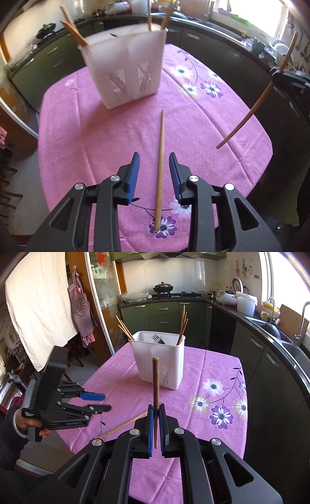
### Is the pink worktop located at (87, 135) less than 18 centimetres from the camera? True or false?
false

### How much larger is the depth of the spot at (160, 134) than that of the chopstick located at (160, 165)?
3.1 centimetres

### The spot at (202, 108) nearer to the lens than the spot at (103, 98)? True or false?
false

